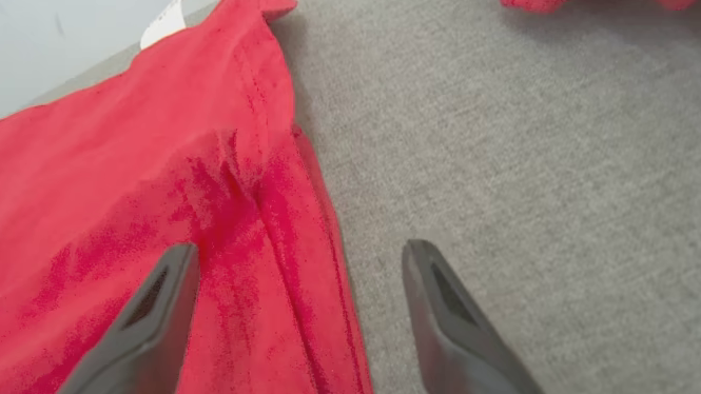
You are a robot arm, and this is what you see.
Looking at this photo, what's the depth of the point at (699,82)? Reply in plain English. It's 5.2 inches away.
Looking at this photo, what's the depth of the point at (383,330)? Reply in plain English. It's 4.4 inches away.
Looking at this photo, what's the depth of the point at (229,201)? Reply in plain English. It's 5.8 inches away.
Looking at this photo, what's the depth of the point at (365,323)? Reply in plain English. It's 4.5 inches away.
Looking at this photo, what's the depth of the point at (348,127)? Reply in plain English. It's 6.5 inches away.
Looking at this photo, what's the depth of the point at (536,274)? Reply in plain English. It's 4.3 inches away.
